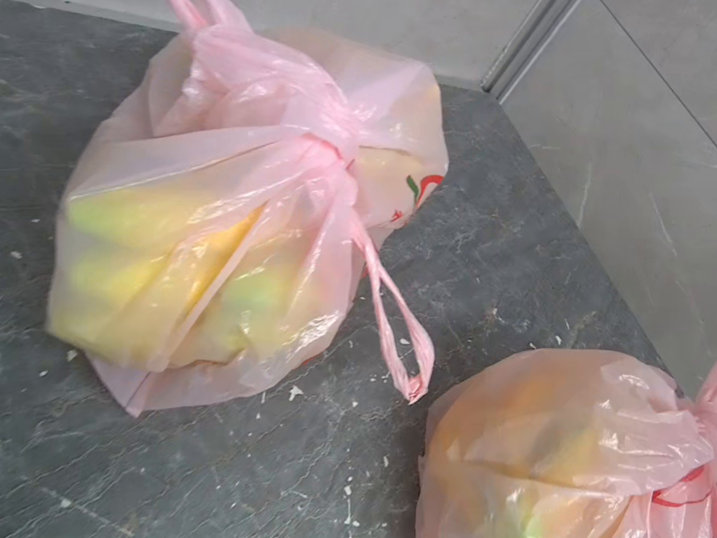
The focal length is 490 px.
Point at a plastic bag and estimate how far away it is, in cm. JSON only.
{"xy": [271, 153], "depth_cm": 24.5}
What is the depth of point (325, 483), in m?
0.32
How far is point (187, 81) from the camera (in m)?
0.25
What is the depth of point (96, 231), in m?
0.22
